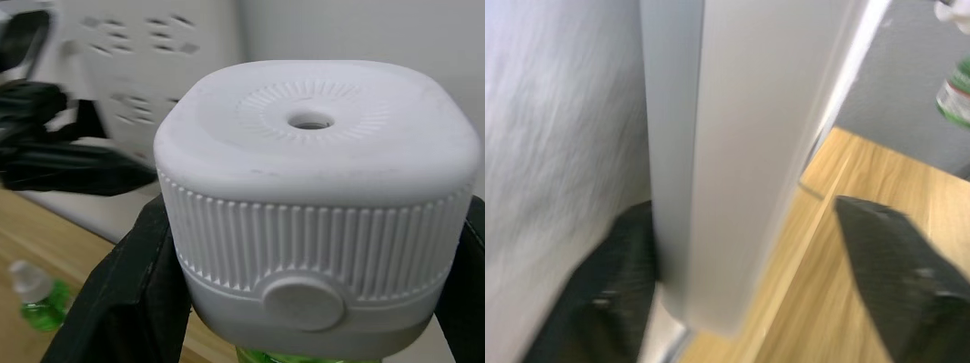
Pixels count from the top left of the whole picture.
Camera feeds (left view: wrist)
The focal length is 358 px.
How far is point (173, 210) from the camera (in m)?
0.062
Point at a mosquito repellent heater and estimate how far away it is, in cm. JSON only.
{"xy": [317, 199], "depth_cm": 5.4}
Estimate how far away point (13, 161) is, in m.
0.170
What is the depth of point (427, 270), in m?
0.061
